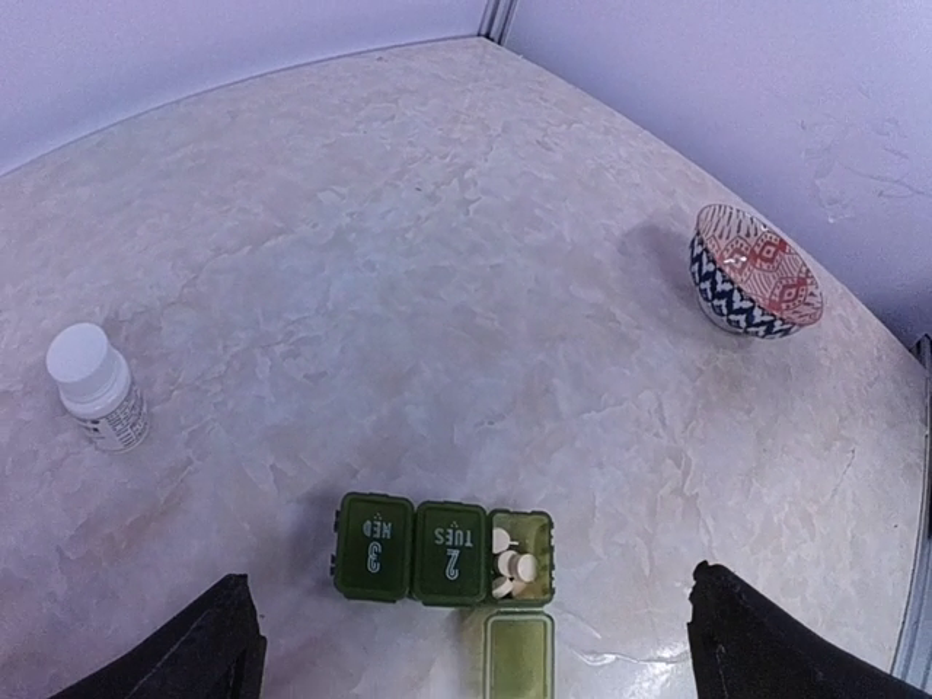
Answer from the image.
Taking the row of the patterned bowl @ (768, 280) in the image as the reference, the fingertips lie below it.
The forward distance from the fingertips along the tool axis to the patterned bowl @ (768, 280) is 0.289 m.
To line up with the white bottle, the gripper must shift left.
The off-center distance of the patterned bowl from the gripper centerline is 0.243 m right.
